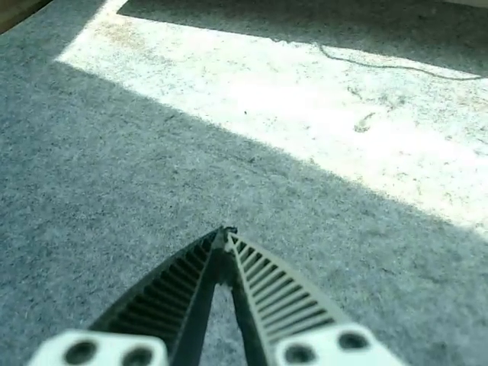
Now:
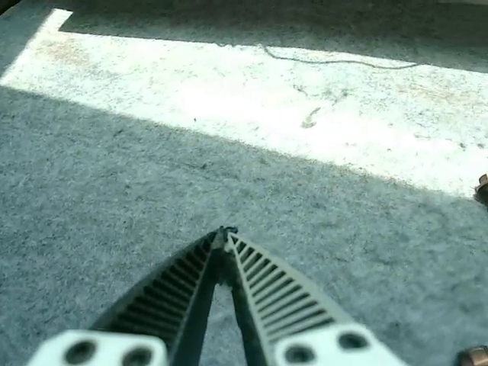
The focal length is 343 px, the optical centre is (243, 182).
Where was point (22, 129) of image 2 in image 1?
[78, 106]
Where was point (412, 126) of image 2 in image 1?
[473, 141]
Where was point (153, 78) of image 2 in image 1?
[206, 67]
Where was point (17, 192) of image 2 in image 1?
[70, 166]
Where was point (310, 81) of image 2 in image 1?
[366, 85]
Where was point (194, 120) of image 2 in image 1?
[245, 112]
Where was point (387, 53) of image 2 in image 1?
[449, 63]
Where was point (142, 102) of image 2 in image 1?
[194, 90]
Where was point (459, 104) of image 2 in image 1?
out of view
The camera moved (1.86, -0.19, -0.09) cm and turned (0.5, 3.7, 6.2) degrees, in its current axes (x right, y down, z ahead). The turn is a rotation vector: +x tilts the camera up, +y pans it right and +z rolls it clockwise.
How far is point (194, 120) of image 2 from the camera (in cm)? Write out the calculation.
Match in image 1: (245, 112)
Lens distortion: small
With the camera's turn undone = (245, 112) rotated by (-0.5, -3.7, -6.2) degrees = (215, 116)
Parallax in x = 215 - 194 = 21 px
Pixels from centre = 215 - 243 = -28 px
Depth = (focal length × move right - pixels from centre × move ahead) / parallax = (343 × 1.86 - (-28) × (-0.09)) / 21 = (637.98 - 2.52) / 21 = 635.46 / 21 = 30.3 cm
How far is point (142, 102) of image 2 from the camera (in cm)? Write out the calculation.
Match in image 1: (194, 90)
Lens distortion: small
With the camera's turn undone = (194, 90) rotated by (-0.5, -3.7, -6.2) degrees = (162, 99)
Parallax in x = 162 - 142 = 20 px
Pixels from centre = 162 - 243 = -81 px
Depth = (focal length × move right - pixels from centre × move ahead) / parallax = (343 × 1.86 - (-81) × (-0.09)) / 20 = (637.98 - 7.29) / 20 = 630.69 / 20 = 31.5 cm
